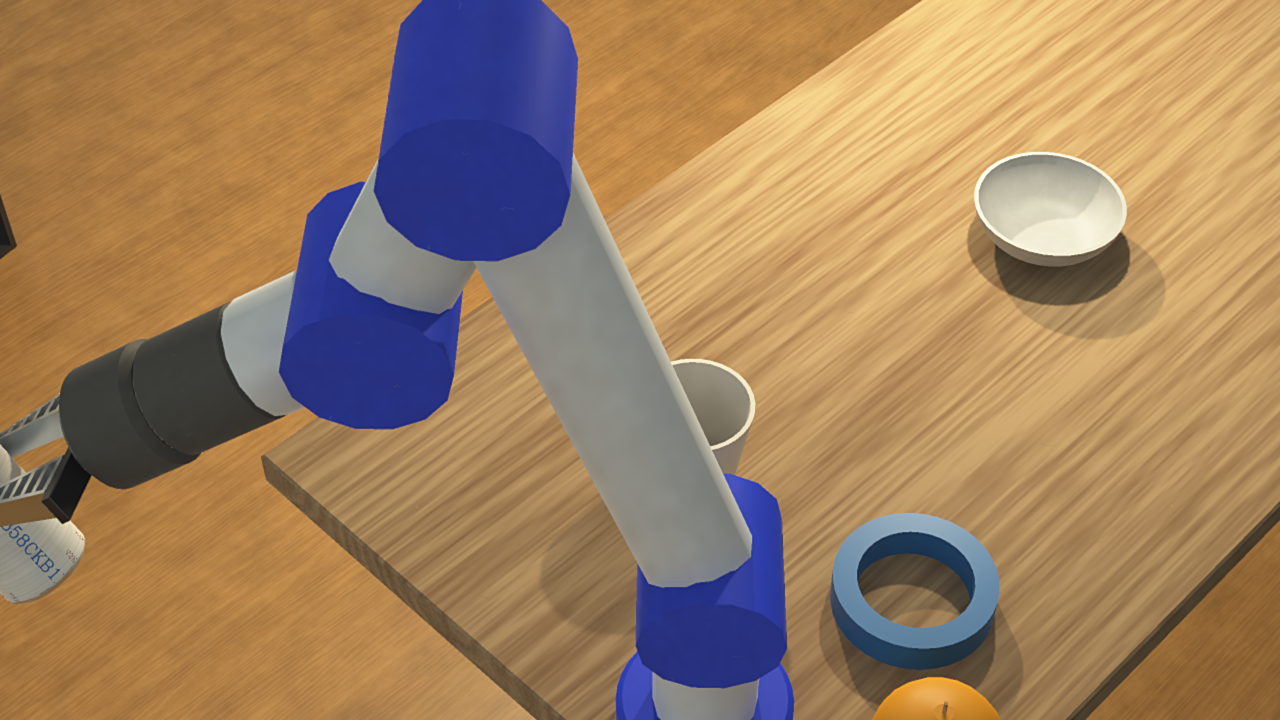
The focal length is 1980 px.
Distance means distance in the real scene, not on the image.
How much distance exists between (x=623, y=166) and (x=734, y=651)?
162.7cm

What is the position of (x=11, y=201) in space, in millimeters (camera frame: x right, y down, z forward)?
(-827, -209, 2608)

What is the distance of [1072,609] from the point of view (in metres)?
1.29

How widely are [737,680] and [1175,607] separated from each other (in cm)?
34.6

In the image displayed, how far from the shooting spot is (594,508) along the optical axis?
134.3cm

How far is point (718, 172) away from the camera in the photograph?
1.57 m

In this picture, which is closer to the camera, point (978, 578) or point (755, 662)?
point (755, 662)

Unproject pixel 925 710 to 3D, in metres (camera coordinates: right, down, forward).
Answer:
(0.166, 0.203, 1.150)

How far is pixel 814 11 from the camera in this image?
113.45 inches

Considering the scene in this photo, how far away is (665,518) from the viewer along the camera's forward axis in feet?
3.35

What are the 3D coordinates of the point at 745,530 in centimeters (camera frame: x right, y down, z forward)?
(5.7, 9.3, 107.9)

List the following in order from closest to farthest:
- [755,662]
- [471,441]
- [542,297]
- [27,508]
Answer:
[542,297], [27,508], [755,662], [471,441]

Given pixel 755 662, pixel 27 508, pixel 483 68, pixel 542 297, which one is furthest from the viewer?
pixel 755 662

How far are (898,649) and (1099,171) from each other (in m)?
0.47

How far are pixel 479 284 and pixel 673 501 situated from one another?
1.52 metres

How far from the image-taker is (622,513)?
1.02m

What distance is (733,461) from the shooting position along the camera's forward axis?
4.298 ft

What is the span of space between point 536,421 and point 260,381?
0.45m

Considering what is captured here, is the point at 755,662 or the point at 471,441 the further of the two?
the point at 471,441

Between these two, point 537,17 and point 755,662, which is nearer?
point 537,17

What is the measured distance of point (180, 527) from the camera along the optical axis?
224.8 centimetres

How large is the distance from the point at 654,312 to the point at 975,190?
0.26 meters

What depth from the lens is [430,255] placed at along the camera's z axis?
35.01 inches
